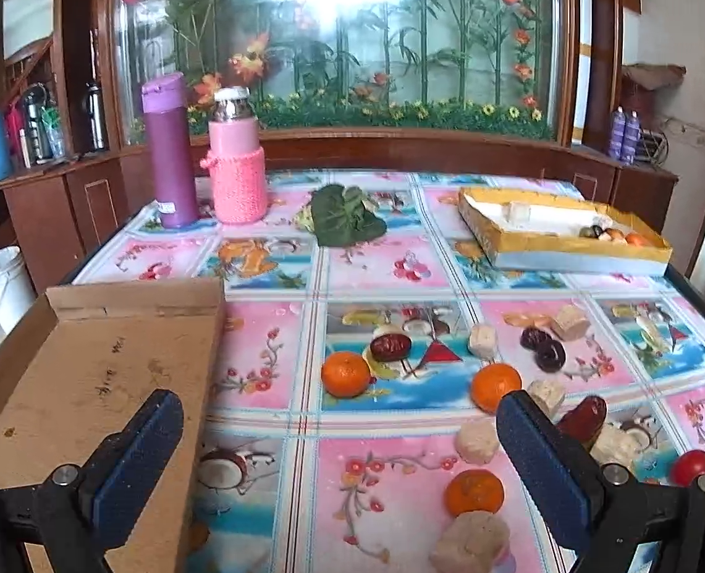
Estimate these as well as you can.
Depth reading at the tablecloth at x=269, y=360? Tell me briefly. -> It's roughly 0.293 meters from the lens.
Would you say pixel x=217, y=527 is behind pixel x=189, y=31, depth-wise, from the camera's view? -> no
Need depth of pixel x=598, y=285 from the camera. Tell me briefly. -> Around 0.390 meters.
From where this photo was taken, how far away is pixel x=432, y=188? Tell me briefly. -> About 0.613 meters from the camera.
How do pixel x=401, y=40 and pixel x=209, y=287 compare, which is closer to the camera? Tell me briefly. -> Pixel x=209, y=287 is nearer.
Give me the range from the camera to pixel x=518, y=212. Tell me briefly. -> Approximately 0.520 meters.
